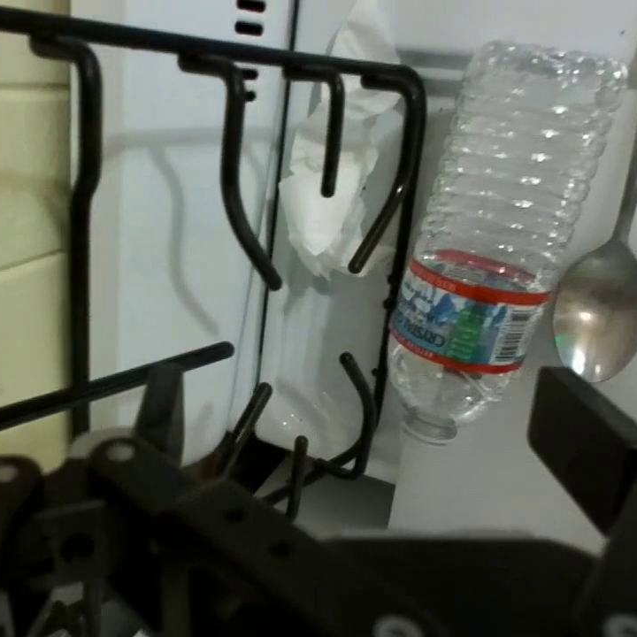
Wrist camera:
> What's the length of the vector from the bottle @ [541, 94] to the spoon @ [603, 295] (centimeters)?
9.8 cm.
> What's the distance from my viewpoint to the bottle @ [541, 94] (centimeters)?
27.8 cm.
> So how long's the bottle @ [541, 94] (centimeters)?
19.0 cm.
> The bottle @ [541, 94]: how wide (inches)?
2.4 in.
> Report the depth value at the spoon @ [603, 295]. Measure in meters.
0.304 m.
